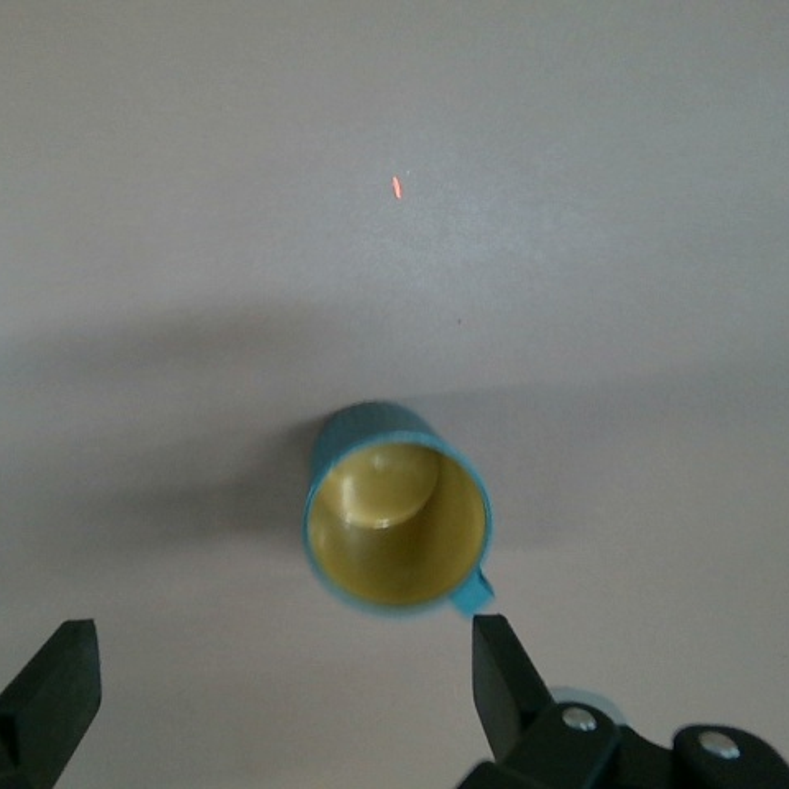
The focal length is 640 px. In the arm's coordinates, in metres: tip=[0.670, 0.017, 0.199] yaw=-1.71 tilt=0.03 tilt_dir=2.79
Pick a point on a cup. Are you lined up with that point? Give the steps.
Cup: pixel (398, 508)
Where the gripper would land: (307, 450)
Gap right in the image: about 0.052 m
Gap up in the image: about -0.036 m
Image right, in the arm's axes = (cos(yaw), sin(yaw)) = (cos(-1.71), sin(-1.71)) = (-0.139, -0.990)
Image up, in the arm's axes = (-sin(yaw), cos(yaw)) = (0.990, -0.139)
Move = gap right * image right + gap up * image up = 0.052 * (-0.139, -0.990) + (-0.036) * (0.990, -0.139) = (-0.043, -0.046) m
Target = tip + move = (0.670, 0.017) + (-0.043, -0.046) = (0.627, -0.029) m
Distance to move = sqrt((-0.043)^2 + (-0.046)^2) = 0.063 m
Lined up (within 0.02 m)? 0.063 >= 0.02, so no
